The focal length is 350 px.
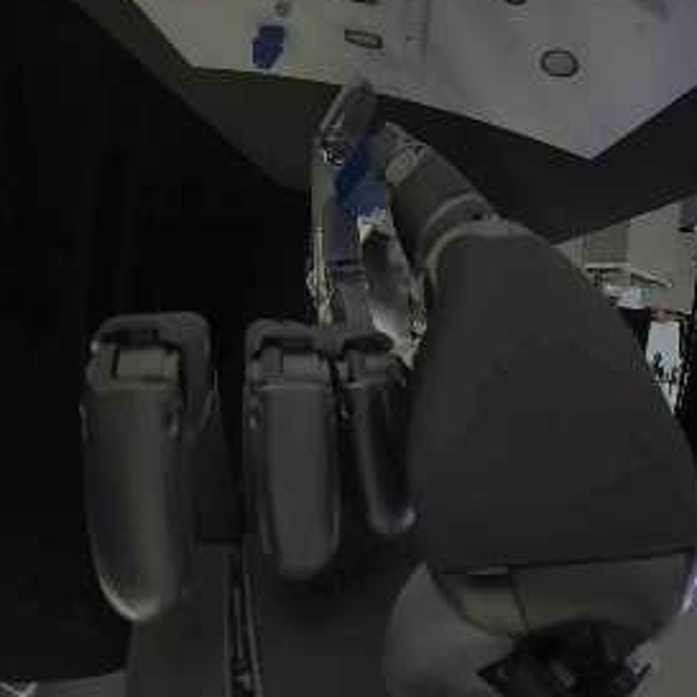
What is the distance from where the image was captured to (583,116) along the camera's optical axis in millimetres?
177

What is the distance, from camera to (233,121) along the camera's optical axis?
1.368ft

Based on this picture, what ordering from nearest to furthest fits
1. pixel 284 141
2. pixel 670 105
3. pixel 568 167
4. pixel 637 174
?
pixel 670 105
pixel 637 174
pixel 568 167
pixel 284 141

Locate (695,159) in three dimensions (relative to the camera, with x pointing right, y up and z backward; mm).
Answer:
(267, 111, -156)

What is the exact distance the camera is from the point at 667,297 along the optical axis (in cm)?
127.9

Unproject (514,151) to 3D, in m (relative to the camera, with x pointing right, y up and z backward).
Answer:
(0.157, 0.151, -0.279)

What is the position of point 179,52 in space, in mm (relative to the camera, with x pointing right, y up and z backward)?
(-171, 212, -257)

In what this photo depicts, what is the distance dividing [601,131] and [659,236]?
5.288ft

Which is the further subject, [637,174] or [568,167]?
[568,167]

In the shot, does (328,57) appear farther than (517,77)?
Yes

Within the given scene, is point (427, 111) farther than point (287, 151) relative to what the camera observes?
No

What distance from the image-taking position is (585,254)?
1.402 meters

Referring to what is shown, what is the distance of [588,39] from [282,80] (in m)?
0.262

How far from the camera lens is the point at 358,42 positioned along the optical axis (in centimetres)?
18.7

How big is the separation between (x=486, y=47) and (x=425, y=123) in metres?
0.138

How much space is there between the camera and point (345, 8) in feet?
0.525

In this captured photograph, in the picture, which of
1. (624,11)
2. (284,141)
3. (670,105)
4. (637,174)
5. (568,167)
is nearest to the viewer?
(624,11)

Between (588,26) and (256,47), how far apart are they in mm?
216

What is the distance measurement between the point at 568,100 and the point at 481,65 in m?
0.064

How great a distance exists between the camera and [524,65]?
155 mm

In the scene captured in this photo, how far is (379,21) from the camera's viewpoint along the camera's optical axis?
0.164 meters

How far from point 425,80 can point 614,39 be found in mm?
139

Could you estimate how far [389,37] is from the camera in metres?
0.175
